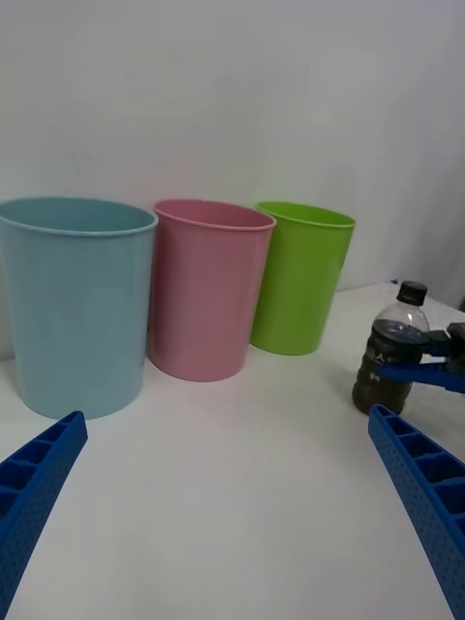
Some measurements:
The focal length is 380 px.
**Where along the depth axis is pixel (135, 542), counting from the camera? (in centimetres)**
30.3 centimetres

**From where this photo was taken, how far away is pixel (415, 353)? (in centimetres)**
44.1 centimetres

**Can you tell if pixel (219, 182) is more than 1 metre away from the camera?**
No

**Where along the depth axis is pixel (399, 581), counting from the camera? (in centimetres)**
31.0 centimetres

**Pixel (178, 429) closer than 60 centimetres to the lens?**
Yes

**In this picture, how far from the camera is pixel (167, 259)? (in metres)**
0.466 metres

